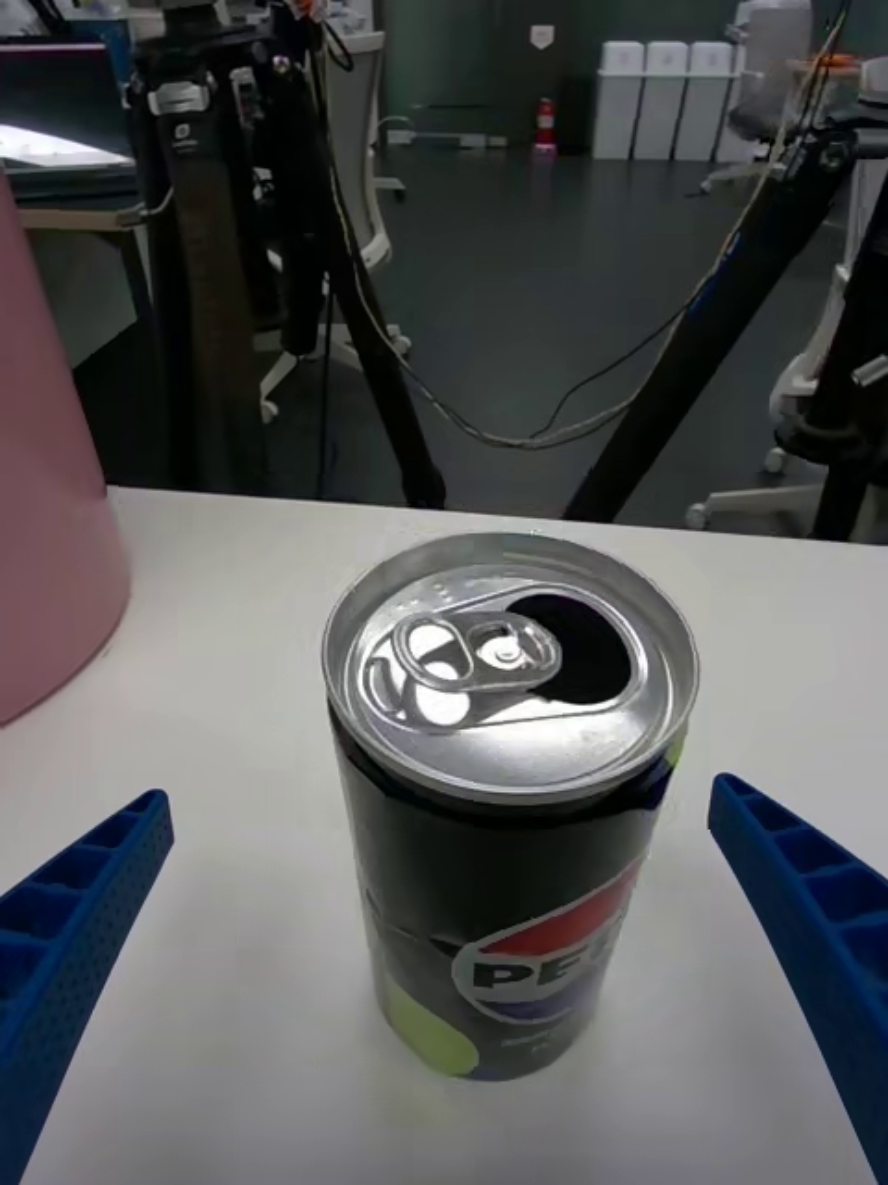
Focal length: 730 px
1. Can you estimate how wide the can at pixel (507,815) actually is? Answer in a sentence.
The physical width of the can at pixel (507,815) comes out to 4.7 cm.
